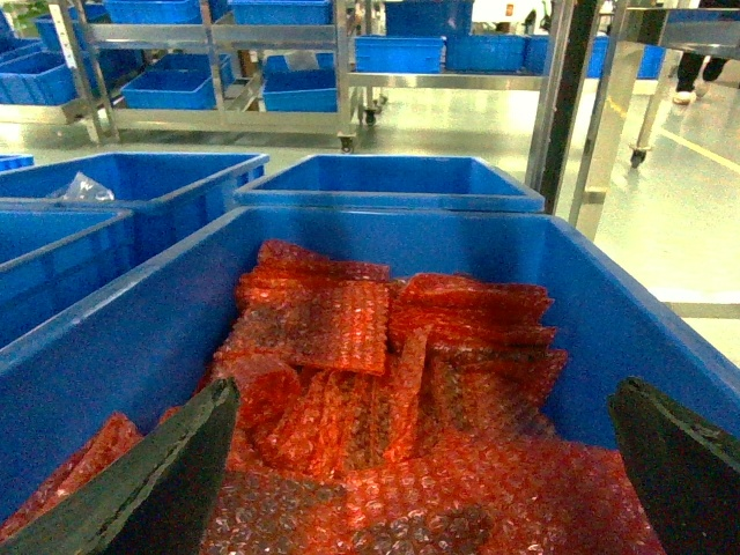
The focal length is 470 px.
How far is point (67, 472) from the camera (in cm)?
23.3
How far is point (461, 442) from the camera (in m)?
0.282
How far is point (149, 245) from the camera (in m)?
0.523
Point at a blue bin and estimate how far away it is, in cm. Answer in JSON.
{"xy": [342, 182], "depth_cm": 92.9}
